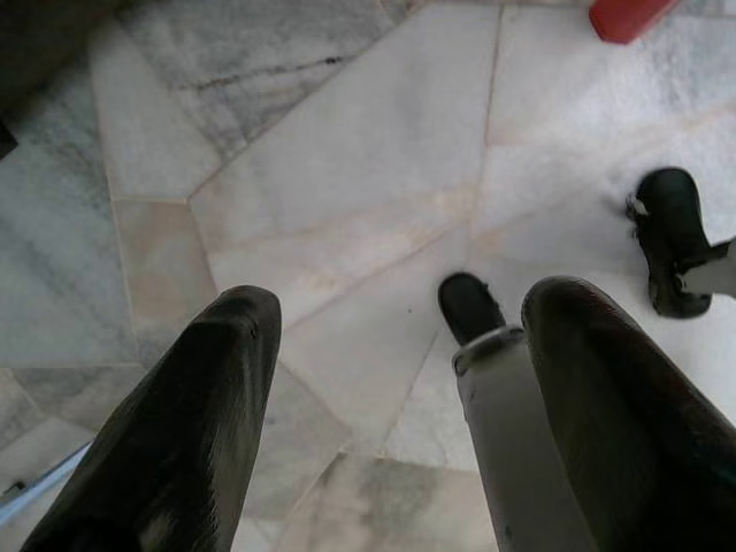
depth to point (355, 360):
0.68 meters.
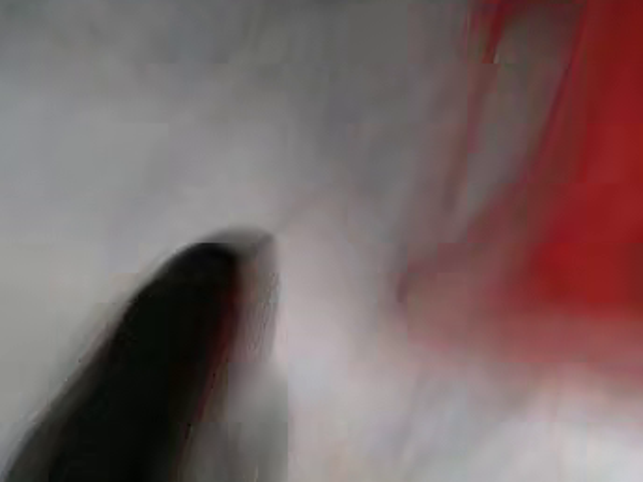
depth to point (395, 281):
0.66 meters.
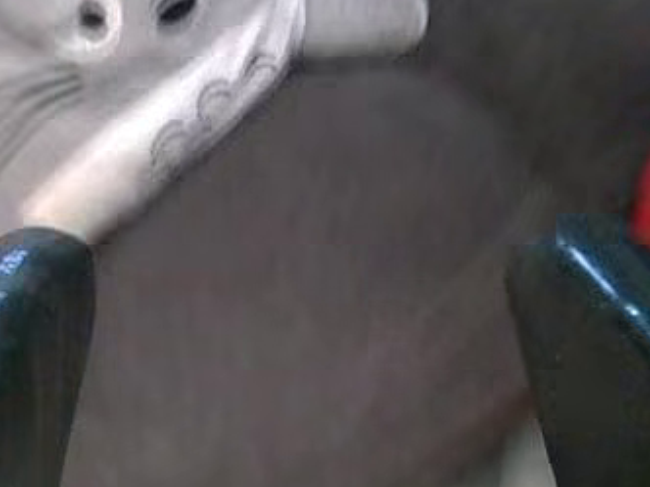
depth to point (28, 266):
0.08 meters.
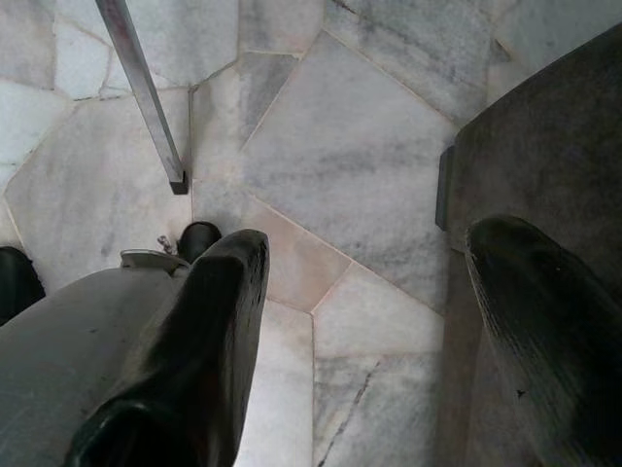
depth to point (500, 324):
0.08 meters.
